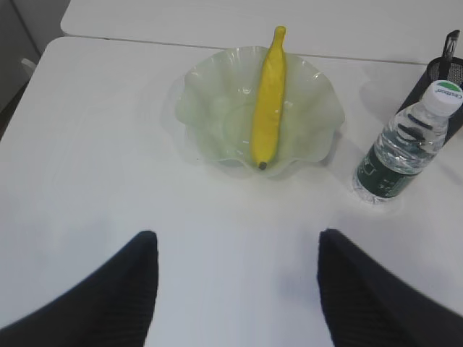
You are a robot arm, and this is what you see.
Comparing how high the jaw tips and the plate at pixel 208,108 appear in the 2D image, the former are lower.
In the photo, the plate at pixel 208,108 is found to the left of the gripper.
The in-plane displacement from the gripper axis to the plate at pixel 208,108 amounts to 3.8 centimetres to the left and 3.8 centimetres down.
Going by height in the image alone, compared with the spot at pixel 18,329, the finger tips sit higher.
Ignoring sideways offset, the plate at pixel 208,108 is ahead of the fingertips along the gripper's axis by 39.6 centimetres.
